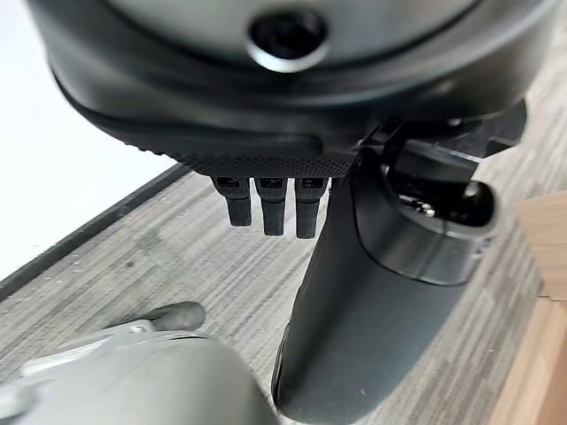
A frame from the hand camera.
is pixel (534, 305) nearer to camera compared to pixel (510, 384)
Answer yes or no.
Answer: no
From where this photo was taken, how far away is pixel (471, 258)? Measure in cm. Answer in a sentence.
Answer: That's 5.7cm.
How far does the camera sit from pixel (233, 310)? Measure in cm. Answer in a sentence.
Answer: The camera is 60.2cm from pixel (233, 310).
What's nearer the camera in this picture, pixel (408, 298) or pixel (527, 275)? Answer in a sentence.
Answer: Pretty sure it's pixel (408, 298).
